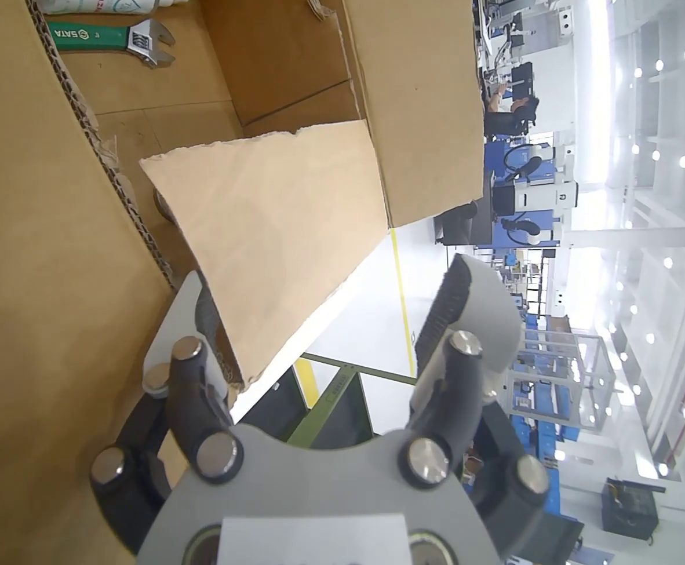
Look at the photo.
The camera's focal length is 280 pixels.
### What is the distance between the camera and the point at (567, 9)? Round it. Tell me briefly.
Looks like 3.8 metres.

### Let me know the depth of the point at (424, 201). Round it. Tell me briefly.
0.3 metres or so.

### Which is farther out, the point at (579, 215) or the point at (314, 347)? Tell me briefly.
That would be the point at (579, 215).

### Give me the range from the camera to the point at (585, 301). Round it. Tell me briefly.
4.8 metres.

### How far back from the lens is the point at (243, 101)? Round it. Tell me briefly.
It's about 0.3 metres away.

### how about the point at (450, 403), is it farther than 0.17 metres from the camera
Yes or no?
No

